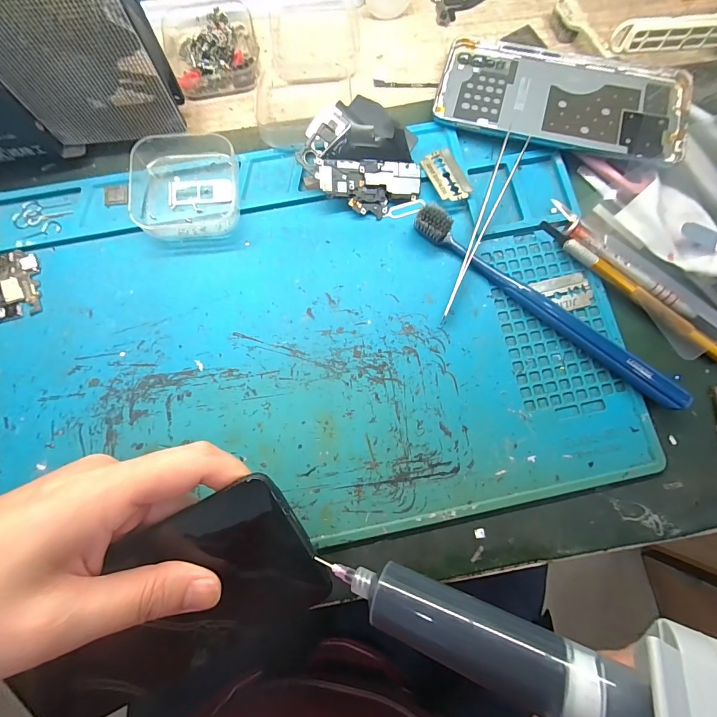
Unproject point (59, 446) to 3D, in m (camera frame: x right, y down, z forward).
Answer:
(-0.170, 0.050, 0.202)

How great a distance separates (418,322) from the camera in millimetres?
218

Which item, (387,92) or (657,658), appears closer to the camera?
(657,658)

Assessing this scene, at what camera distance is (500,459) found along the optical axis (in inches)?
7.98

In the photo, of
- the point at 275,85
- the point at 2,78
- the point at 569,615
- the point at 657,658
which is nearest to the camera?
the point at 657,658

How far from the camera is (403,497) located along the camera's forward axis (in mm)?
199

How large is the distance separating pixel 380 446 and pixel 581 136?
0.786 ft

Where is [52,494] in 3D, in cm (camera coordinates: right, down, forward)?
(-11.9, 5.3, 13.7)

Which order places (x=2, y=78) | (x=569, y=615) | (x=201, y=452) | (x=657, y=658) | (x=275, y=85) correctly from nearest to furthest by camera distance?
(x=657, y=658) < (x=201, y=452) < (x=2, y=78) < (x=275, y=85) < (x=569, y=615)

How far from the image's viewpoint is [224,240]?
22.6 centimetres

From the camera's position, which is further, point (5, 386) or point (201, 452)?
point (5, 386)

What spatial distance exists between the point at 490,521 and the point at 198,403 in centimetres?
18.0

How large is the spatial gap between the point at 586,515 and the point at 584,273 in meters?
0.14

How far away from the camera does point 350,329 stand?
217 mm

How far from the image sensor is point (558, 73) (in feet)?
0.80

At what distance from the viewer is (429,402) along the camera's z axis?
0.687 ft

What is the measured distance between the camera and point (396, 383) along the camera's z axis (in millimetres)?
211

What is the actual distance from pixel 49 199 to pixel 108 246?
0.177 ft

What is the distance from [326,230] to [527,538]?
0.717ft

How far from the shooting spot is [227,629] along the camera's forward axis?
1.132ft

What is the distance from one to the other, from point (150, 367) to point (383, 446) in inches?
5.77

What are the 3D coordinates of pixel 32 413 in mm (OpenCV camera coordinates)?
(-189, 32, 205)

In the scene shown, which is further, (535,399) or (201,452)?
(535,399)
